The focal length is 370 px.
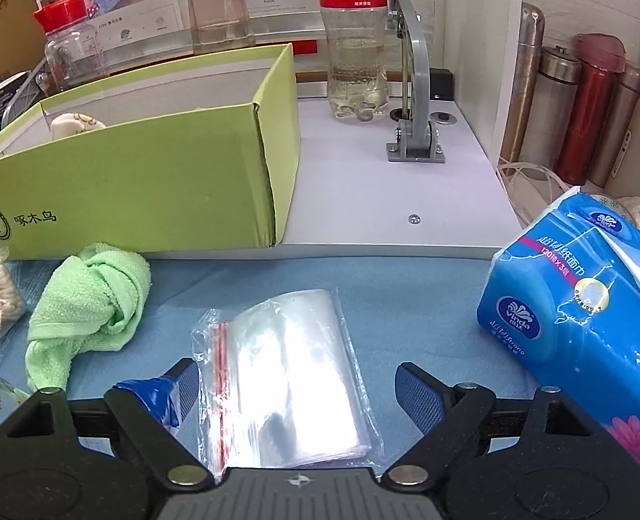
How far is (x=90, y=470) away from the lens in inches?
1.89

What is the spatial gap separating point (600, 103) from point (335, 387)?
0.492 meters

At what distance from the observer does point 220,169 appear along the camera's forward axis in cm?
17.9

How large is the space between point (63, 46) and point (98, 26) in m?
0.107

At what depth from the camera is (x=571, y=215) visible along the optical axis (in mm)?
162

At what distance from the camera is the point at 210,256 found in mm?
236

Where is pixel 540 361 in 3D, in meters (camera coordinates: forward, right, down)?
(0.153, 0.106, 0.047)

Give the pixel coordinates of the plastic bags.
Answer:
(288, 378)

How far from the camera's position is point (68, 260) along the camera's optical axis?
0.599 feet

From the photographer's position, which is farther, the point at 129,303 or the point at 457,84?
the point at 457,84

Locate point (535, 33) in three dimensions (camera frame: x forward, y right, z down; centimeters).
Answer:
(32.1, 24.9, -25.9)

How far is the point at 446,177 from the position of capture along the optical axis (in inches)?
10.66

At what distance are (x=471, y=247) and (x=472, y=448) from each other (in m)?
0.170

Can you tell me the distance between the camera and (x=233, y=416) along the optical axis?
16.5 centimetres

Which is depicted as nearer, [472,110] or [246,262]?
[246,262]

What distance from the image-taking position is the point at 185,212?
199 millimetres

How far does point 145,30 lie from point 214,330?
402 millimetres
